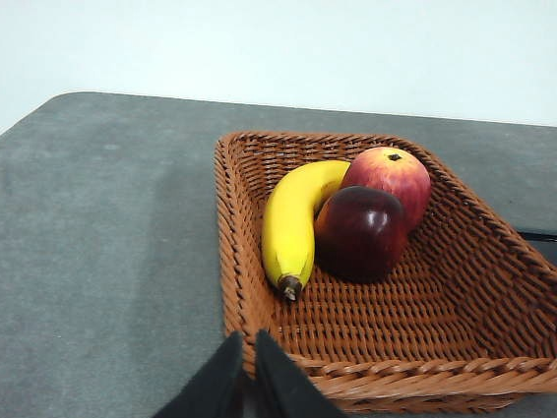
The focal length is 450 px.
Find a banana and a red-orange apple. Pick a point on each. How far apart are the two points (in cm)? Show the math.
Banana: pixel (293, 221), depth ~ 32.1 cm
Red-orange apple: pixel (390, 177), depth ~ 34.0 cm
Gap across the image ~ 8.2 cm
Depth gap = 34.0 - 32.1 = 1.9 cm
Distance = sqrt(gap across the image**2 + depth gap**2) = sqrt(8.2**2 + 1.9**2) = 8.4 cm
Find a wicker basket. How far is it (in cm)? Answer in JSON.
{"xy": [390, 365], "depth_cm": 19.7}
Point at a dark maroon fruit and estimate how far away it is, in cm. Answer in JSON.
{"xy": [360, 231], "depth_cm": 30.1}
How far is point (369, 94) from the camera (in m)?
0.711
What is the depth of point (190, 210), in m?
0.420
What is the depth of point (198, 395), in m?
0.087
